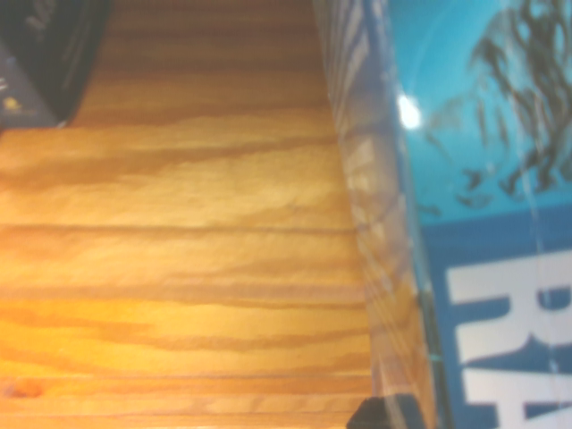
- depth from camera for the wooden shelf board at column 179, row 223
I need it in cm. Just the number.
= 17.6
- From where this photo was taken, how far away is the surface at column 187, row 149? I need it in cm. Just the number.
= 18.8
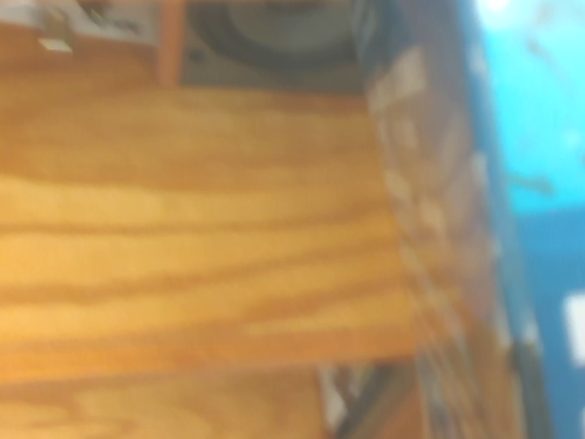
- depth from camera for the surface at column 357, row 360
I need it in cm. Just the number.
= 56.2
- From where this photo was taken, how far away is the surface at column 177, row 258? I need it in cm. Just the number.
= 56.2
